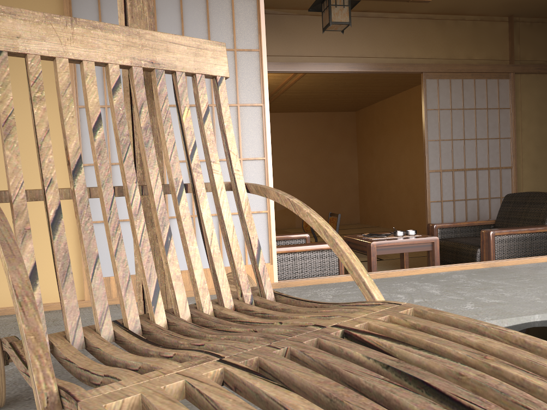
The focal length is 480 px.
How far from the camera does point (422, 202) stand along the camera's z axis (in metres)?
8.19

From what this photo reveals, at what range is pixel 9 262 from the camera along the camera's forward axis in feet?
2.37

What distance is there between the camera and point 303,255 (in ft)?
10.4

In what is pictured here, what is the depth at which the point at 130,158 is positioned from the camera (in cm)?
113

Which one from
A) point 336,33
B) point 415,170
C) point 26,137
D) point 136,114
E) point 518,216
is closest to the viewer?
point 136,114

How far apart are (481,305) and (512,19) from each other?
3845 millimetres

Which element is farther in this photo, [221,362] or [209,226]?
[209,226]

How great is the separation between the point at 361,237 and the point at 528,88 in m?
2.69

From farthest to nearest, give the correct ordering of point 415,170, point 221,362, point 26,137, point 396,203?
point 396,203 > point 415,170 > point 26,137 > point 221,362

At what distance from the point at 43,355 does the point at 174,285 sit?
454 millimetres

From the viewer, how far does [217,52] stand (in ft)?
4.37

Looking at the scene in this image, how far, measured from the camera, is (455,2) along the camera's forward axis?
440 cm

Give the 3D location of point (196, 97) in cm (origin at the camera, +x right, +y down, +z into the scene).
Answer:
(-20, -28, 129)

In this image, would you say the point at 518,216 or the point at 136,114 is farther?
the point at 518,216

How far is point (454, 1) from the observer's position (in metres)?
4.36

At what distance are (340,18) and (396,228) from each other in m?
6.18

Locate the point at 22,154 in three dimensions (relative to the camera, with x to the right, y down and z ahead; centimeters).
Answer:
(-122, -25, 236)

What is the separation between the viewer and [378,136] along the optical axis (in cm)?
970

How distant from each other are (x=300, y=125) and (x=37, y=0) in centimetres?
836

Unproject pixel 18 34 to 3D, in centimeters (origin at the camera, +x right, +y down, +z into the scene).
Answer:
(-54, -36, 103)

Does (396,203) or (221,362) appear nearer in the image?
(221,362)

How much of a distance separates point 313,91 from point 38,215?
642 cm

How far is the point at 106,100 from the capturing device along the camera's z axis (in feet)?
7.93
